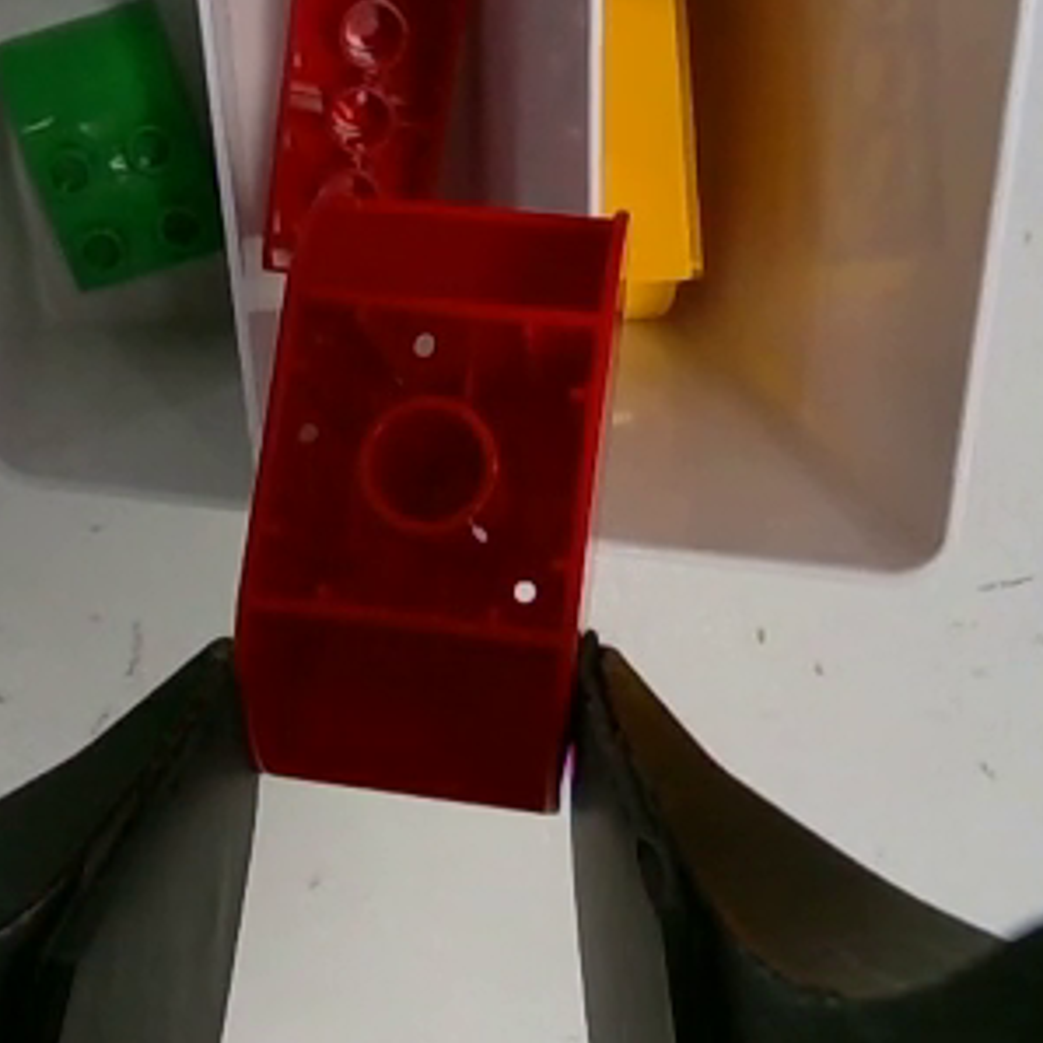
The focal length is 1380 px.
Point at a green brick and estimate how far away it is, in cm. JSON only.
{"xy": [117, 159], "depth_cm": 26.0}
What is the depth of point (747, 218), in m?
0.252
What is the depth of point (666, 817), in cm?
9.4
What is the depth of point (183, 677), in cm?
12.8
